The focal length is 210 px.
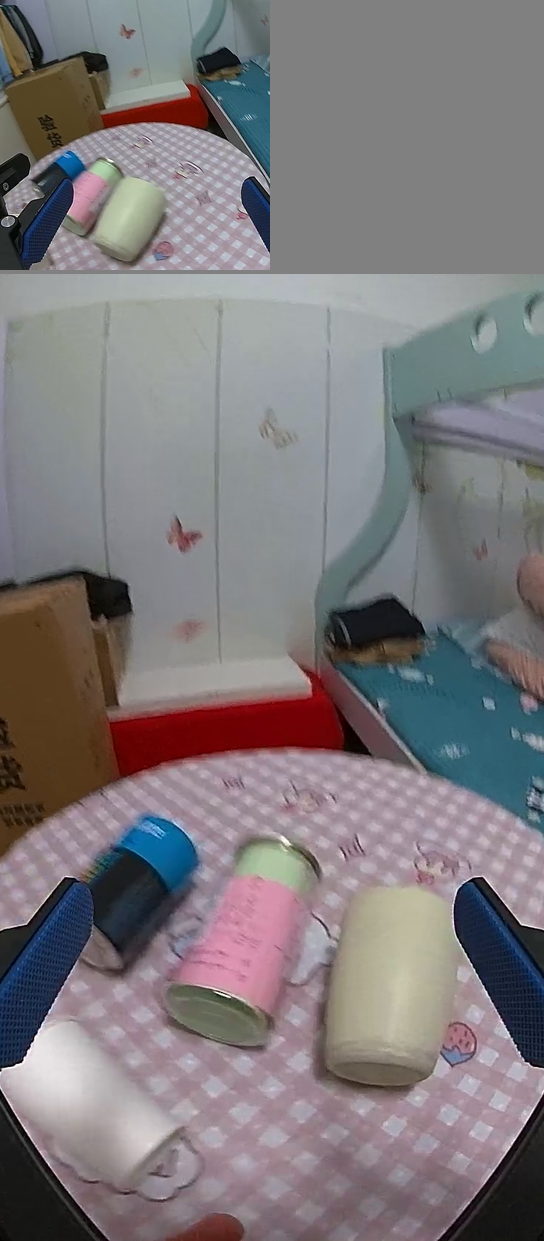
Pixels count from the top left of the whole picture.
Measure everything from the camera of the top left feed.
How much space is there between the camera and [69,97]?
1.064 metres

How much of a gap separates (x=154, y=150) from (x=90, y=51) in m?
1.409

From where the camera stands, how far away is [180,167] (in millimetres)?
402

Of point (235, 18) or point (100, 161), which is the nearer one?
point (100, 161)

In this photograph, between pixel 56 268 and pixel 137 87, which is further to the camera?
pixel 137 87

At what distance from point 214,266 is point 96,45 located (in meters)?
1.687

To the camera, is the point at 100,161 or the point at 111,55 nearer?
the point at 100,161

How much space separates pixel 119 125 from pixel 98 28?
2.622ft

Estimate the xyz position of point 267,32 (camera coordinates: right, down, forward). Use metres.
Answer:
(1.166, -0.900, 1.423)

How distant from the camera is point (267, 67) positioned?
1372 millimetres

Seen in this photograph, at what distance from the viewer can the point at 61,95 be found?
105.1 cm

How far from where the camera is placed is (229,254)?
0.226 meters

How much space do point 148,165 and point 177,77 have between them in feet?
4.727

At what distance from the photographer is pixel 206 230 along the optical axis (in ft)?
0.891

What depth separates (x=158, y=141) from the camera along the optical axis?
1.612 feet

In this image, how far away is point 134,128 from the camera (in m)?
0.570

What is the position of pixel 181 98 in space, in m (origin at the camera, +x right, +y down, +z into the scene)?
(0.330, -0.261, 1.462)

